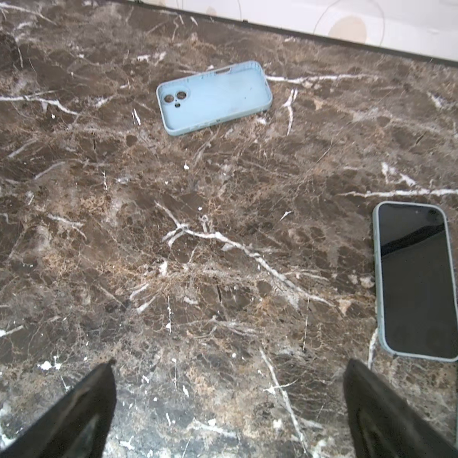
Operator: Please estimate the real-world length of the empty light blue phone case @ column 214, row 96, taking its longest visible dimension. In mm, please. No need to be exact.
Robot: Around 152 mm.
